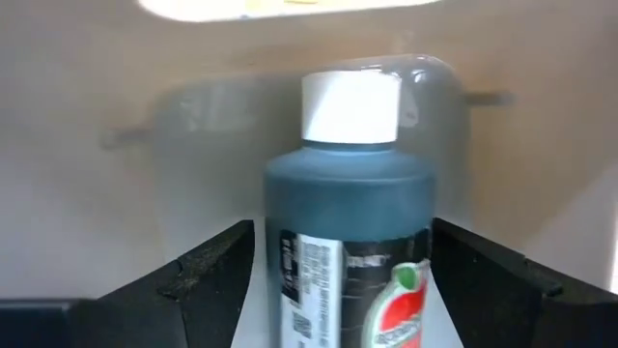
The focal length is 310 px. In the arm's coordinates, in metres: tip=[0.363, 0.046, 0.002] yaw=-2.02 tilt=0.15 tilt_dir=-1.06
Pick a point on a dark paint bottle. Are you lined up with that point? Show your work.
Dark paint bottle: pixel (349, 252)
Going straight down, the gripper lands at: (340, 232)
Offset right in the image ≈ -0.004 m
Offset up in the image ≈ 0.008 m (measured parallel to the ground, though from here the point appears below the landing spot)
Image right, in the arm's axes = (cos(yaw), sin(yaw)) = (cos(-2.02), sin(-2.02)) = (-0.434, -0.901)
Image up, in the arm's axes = (-sin(yaw), cos(yaw)) = (0.901, -0.434)
Move = offset right × image right + offset up × image up = -0.004 × (-0.434, -0.901) + 0.008 × (0.901, -0.434) = (0.009, 0.000) m
Goal = tip + move = (0.363, 0.046) + (0.009, 0.000) = (0.372, 0.046) m
Distance to move = √(0.009² + 0.000²) = 0.009 m
Lined up (within 0.02 m)? 0.009 < 0.02, so yes
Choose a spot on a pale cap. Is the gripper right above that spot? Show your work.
Pale cap: pixel (351, 106)
Going straight down, the gripper lands at: (340, 232)
Offset right in the image ≈ -0.002 m
Offset up in the image ≈ 0.043 m
Image right, in the arm's axes = (cos(yaw), sin(yaw)) = (cos(-2.02), sin(-2.02)) = (-0.434, -0.901)
Image up, in the arm's axes = (-sin(yaw), cos(yaw)) = (0.901, -0.434)
Move = offset right × image right + offset up × image up = -0.002 × (-0.434, -0.901) + 0.043 × (0.901, -0.434) = (0.040, -0.017) m
Goal = tip + move = (0.363, 0.046) + (0.040, -0.017) = (0.403, 0.029) m
Distance to move = √(0.040² + (-0.017)²) = 0.043 m
Lined up (within 0.02 m)? 0.043 ≥ 0.02, so no
